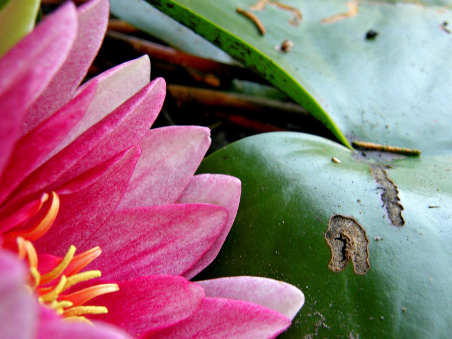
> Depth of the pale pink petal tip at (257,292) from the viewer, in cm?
10.7 cm
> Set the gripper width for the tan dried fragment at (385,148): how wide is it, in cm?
0.2 cm
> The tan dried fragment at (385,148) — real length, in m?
0.024 m
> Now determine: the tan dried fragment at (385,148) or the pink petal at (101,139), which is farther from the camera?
the tan dried fragment
